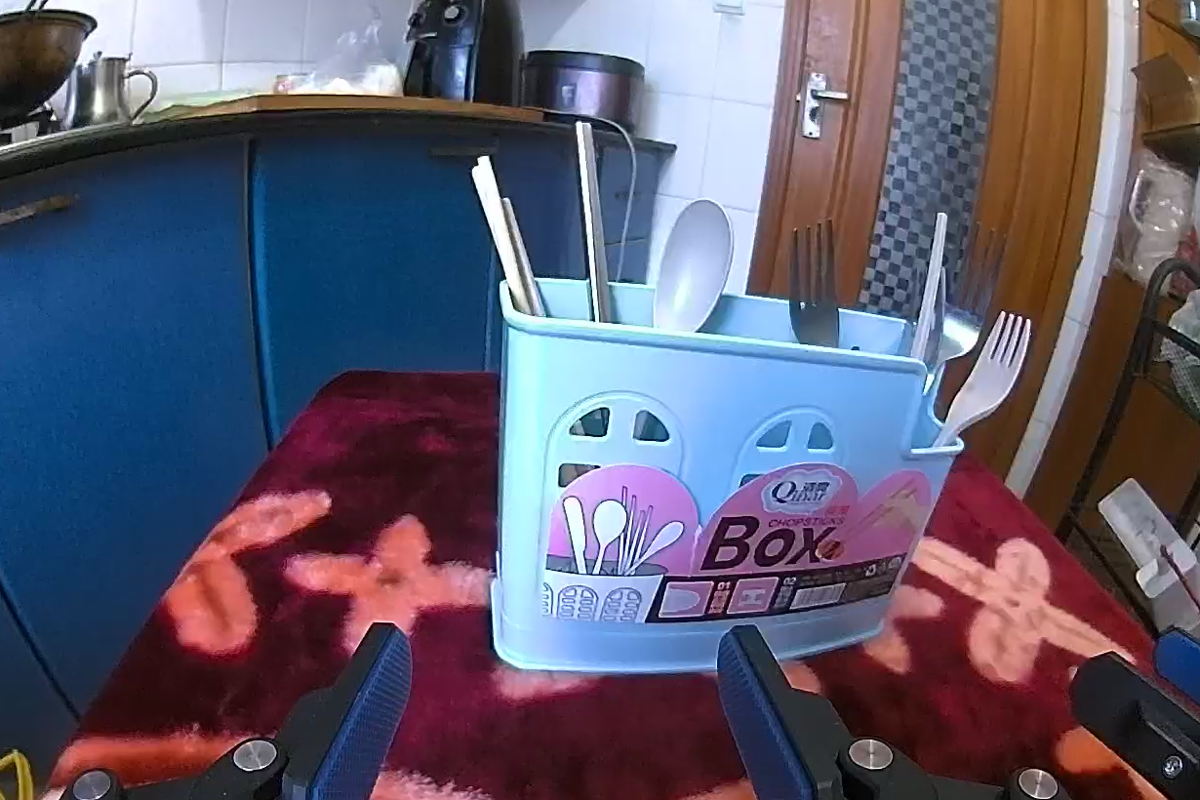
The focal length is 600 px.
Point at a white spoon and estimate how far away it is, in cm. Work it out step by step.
Pixel: (695, 279)
Endpoints: (661, 258), (728, 274)
Span in pixels = √((728 − 661)² + (274 − 258)²) = 69 px
Actual span ≈ 2.5 cm
Distance from the camera = focal length × actual span ÷ span in pixels = 600 × 2.5 ÷ 69 = 21.7 cm
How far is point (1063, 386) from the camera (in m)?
1.12
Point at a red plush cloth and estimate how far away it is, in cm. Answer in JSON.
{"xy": [387, 494], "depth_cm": 33.2}
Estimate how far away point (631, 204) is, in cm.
137.0
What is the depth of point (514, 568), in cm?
21.5
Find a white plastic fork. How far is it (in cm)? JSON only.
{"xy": [987, 377], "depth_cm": 21.6}
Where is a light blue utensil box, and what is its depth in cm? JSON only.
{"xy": [709, 494], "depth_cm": 19.6}
